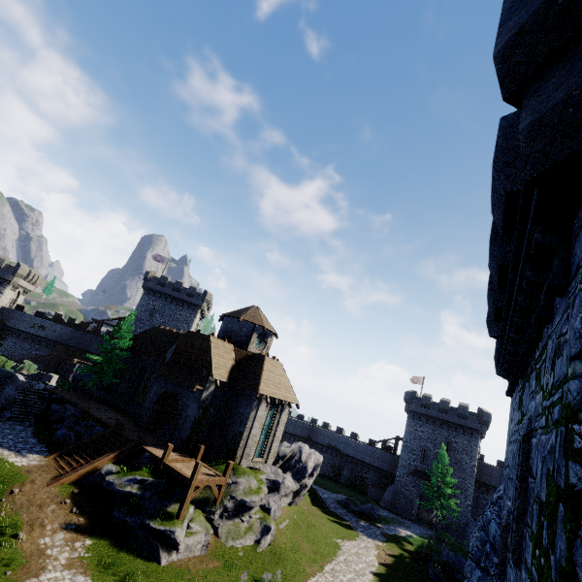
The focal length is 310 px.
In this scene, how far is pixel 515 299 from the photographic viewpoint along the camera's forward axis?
5806 millimetres

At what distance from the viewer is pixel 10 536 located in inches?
577

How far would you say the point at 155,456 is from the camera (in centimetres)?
2074

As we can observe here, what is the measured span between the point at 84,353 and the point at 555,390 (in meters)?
61.0

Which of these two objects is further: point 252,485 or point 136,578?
point 252,485

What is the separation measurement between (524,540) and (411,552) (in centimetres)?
3546

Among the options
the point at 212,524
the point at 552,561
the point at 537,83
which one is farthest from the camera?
the point at 212,524

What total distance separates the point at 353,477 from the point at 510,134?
57628mm

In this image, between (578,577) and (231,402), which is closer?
(578,577)

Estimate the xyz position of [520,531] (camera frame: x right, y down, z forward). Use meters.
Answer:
(3.33, 3.50, 4.36)

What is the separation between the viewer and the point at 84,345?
168 feet

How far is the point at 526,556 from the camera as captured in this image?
3.91 meters

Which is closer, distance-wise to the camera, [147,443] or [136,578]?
[136,578]

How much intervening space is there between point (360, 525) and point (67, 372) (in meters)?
48.2

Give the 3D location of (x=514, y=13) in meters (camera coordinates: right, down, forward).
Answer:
(2.83, -3.50, 3.98)

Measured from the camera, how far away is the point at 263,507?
22.6 metres

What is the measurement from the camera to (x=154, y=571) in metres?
15.8

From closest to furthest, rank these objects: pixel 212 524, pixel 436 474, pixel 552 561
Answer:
1. pixel 552 561
2. pixel 212 524
3. pixel 436 474

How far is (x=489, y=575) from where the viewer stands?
7664 millimetres

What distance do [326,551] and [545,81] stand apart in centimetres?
3096

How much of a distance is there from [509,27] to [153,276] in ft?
186

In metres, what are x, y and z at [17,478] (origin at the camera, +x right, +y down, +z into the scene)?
(-15.42, 10.64, 17.49)

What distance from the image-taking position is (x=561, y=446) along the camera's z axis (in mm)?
2886
